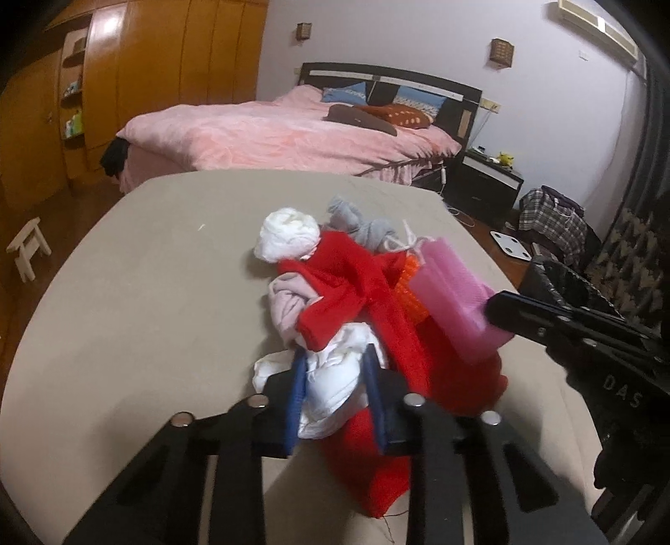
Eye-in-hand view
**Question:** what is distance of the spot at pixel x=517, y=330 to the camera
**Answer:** ~110 mm

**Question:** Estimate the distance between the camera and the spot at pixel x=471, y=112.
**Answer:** ~1531 mm

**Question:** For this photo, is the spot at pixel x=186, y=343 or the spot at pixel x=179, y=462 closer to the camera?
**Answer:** The spot at pixel x=179, y=462

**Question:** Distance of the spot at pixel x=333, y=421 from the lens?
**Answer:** ~108 mm

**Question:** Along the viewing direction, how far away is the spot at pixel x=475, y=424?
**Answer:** ~63 mm

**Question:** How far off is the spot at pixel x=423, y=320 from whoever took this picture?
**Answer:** ~174 mm

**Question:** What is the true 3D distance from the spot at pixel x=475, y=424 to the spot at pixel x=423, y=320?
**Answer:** ~115 mm

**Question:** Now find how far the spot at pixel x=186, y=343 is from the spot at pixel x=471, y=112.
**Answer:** ~2355 mm

